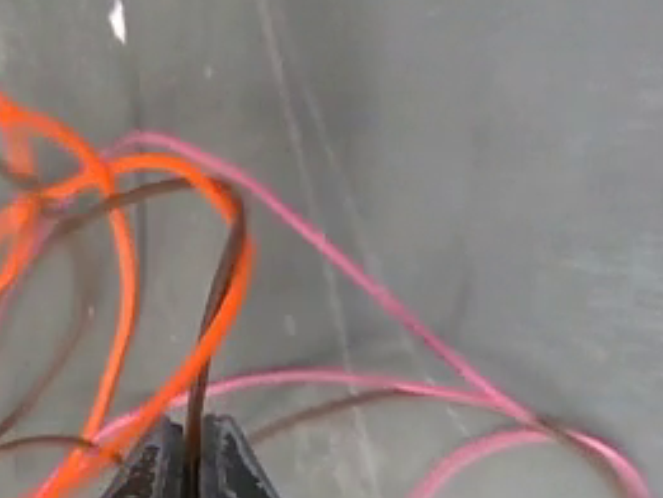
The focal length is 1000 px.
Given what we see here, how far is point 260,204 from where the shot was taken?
0.17 m

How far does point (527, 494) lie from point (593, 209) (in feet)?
0.17

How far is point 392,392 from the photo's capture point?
0.17 m

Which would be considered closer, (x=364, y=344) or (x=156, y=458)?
(x=156, y=458)

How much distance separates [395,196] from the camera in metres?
0.17

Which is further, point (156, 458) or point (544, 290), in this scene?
point (544, 290)

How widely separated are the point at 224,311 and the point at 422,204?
39 millimetres

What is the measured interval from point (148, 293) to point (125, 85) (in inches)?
1.45

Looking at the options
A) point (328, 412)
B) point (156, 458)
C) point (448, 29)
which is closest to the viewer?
point (156, 458)

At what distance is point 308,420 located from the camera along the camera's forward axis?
17.9 cm

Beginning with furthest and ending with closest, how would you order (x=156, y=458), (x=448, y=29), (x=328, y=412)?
(x=328, y=412) > (x=448, y=29) > (x=156, y=458)

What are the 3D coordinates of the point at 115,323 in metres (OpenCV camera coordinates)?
(-0.040, 0.014, 0.179)

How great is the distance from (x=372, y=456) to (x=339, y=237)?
0.04 metres

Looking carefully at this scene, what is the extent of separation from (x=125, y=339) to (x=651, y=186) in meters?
0.09

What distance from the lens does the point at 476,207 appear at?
164mm

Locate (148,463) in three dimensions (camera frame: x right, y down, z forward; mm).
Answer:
(-22, 26, 117)

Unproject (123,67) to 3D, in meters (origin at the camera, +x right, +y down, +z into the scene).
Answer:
(-0.035, -0.030, 0.165)

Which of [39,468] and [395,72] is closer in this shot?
[395,72]

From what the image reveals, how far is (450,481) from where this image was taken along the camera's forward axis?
0.18 m

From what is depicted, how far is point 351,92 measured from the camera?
16.2 cm

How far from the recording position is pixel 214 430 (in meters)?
0.13

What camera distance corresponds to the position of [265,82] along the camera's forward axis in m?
0.16

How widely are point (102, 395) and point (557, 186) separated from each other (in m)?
0.09
